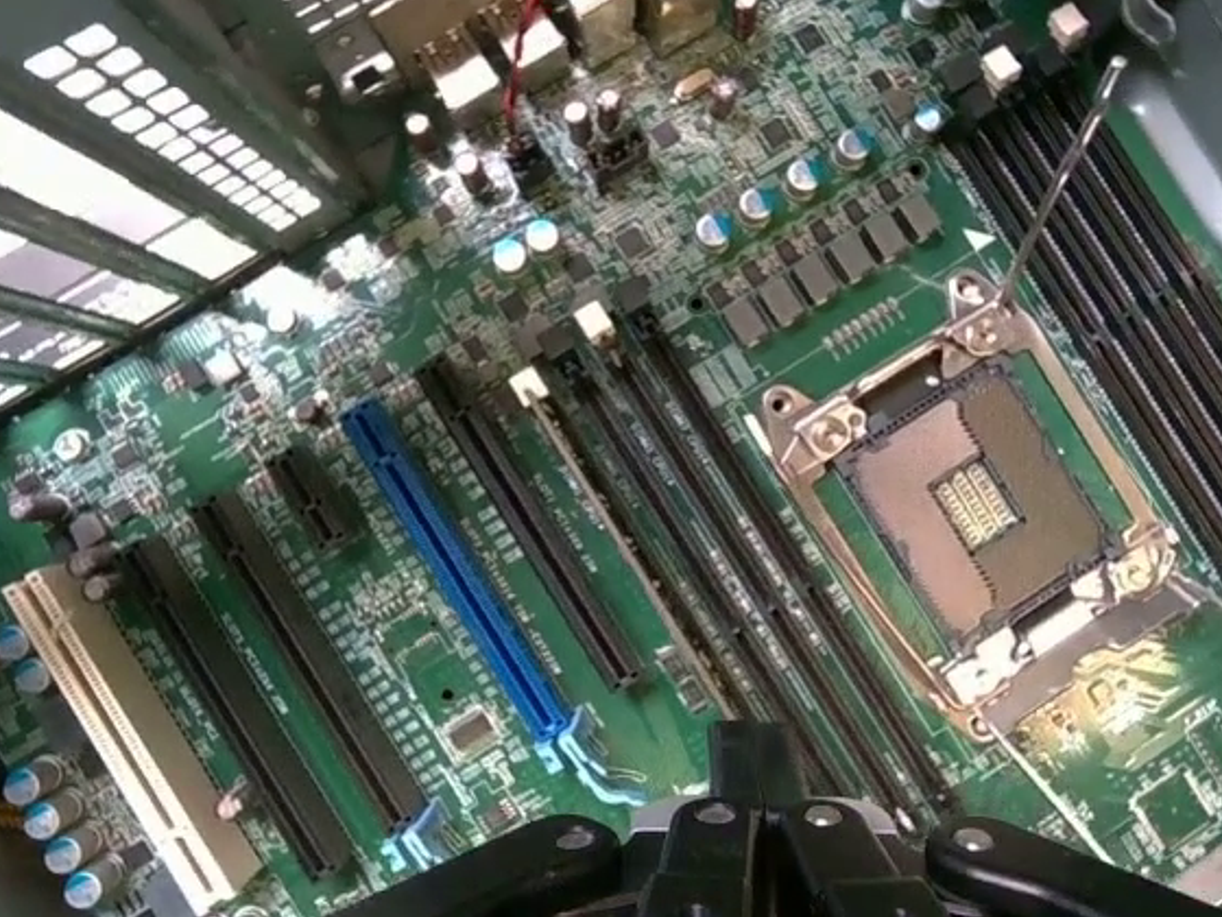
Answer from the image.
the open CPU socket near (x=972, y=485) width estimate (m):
0.077
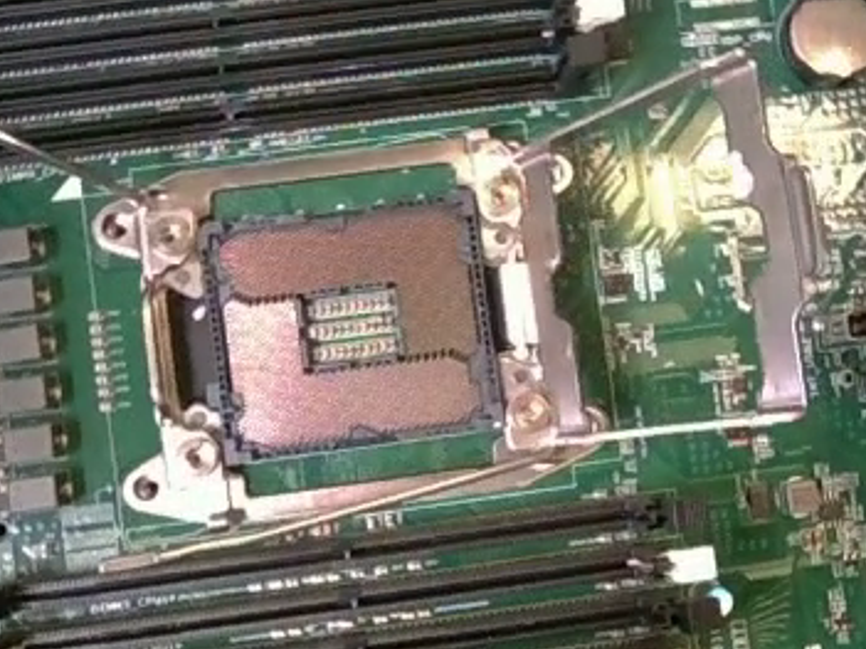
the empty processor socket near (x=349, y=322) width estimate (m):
0.058
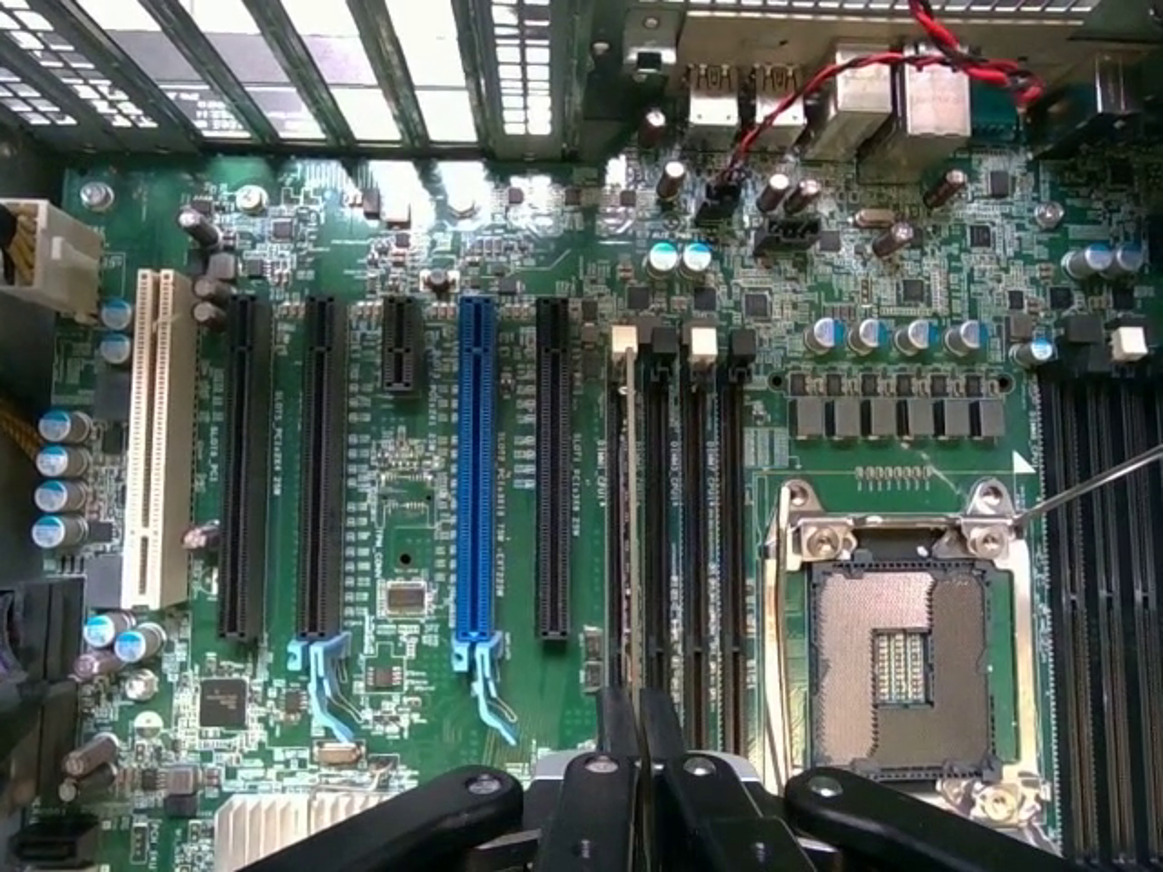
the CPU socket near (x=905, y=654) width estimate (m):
0.049
